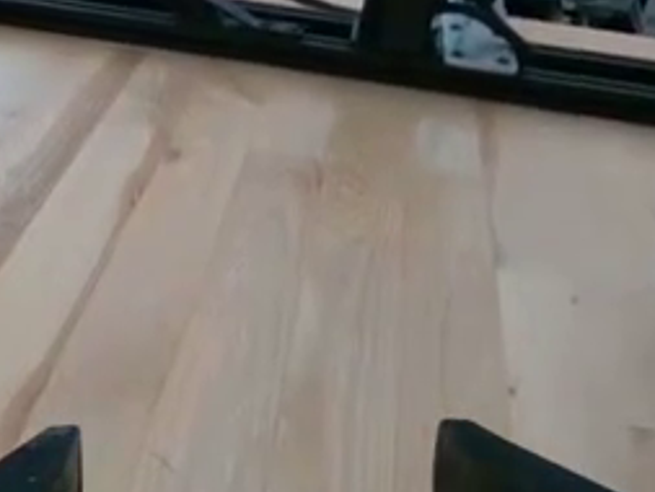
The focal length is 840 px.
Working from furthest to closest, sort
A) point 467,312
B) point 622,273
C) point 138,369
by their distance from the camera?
point 622,273 > point 467,312 > point 138,369

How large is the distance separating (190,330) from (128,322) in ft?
0.092

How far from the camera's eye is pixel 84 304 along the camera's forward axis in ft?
1.209

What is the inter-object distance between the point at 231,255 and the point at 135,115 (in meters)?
0.161

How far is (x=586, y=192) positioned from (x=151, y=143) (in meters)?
0.261

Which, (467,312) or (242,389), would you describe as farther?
(467,312)

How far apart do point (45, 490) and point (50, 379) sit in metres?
0.263

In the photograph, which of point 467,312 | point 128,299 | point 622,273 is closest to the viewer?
point 128,299

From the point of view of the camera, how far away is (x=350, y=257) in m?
0.437

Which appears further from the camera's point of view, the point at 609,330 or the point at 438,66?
the point at 438,66

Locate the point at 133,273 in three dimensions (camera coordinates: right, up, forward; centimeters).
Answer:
(-9.4, -1.3, 39.5)

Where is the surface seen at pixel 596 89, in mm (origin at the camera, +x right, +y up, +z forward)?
(179, 105, 626)

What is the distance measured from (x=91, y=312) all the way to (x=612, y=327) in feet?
0.804

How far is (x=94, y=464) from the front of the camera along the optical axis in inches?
11.56

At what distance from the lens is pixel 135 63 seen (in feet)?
1.959

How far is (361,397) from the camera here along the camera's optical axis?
35.2 centimetres

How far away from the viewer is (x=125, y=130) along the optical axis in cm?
51.4

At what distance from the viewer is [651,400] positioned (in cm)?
38.4

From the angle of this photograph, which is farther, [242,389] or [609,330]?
[609,330]

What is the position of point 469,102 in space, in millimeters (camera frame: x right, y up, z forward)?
(95, 99, 621)

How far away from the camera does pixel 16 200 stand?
429mm

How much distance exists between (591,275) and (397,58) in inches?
9.29

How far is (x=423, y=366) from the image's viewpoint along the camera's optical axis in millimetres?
375
